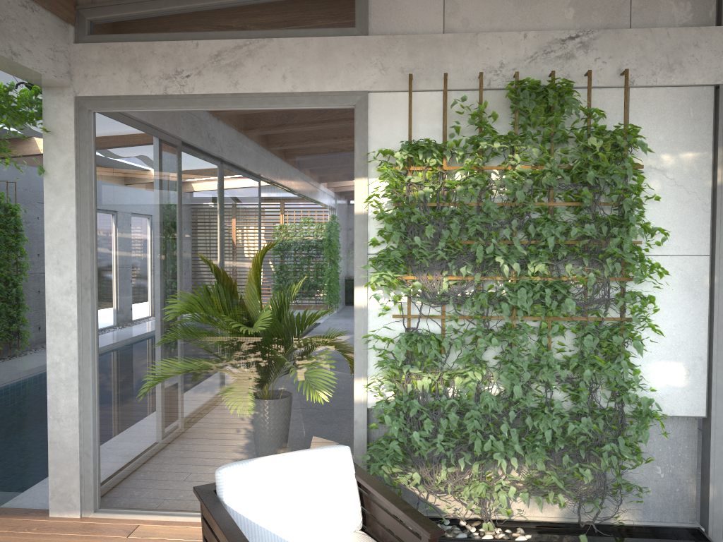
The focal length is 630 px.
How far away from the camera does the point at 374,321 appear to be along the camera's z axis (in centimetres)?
379

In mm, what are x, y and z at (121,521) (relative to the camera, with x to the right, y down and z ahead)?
(-1500, 1571, 3918)

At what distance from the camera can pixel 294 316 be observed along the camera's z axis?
12.7ft

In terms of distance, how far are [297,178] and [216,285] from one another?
833 mm

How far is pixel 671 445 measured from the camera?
373 centimetres

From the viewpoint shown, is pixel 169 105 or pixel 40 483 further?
pixel 40 483

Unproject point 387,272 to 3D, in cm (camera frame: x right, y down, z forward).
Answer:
(15, 1, 355)

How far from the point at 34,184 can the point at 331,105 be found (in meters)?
8.62

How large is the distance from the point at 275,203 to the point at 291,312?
680 millimetres

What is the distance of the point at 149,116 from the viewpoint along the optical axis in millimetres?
3891

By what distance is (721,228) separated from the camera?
11.7 ft

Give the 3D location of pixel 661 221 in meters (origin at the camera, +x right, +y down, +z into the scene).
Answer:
(1.74, -0.28, 3.62)

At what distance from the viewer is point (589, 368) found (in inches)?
137

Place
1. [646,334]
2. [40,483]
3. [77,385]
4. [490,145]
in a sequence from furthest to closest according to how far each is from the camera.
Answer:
1. [40,483]
2. [77,385]
3. [646,334]
4. [490,145]

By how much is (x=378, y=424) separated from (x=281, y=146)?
1815mm

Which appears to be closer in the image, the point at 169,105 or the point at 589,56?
the point at 589,56

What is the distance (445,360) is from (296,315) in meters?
0.95

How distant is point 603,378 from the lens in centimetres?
350

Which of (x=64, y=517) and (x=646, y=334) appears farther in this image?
(x=64, y=517)

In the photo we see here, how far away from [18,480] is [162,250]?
242 cm

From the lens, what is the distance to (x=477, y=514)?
142 inches

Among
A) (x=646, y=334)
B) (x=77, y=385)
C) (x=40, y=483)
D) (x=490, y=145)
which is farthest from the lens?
(x=40, y=483)

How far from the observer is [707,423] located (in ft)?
12.0
